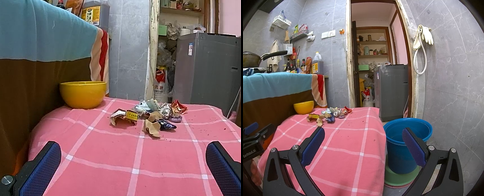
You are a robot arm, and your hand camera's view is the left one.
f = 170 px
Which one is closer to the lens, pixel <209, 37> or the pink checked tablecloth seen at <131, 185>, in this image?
the pink checked tablecloth seen at <131, 185>
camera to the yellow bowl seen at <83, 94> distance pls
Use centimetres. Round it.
41cm
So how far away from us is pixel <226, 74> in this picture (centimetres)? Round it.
116cm
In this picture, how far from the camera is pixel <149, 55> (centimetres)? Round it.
85cm
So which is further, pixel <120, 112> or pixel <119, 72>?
pixel <119, 72>
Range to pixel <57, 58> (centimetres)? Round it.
35cm
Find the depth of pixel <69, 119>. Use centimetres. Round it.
34cm
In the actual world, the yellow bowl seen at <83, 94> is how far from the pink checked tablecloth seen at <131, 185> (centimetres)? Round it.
26cm
